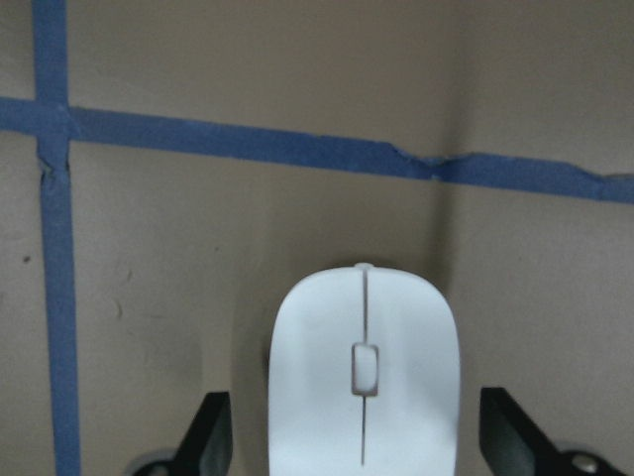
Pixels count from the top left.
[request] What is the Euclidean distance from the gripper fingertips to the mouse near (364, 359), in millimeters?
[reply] 34
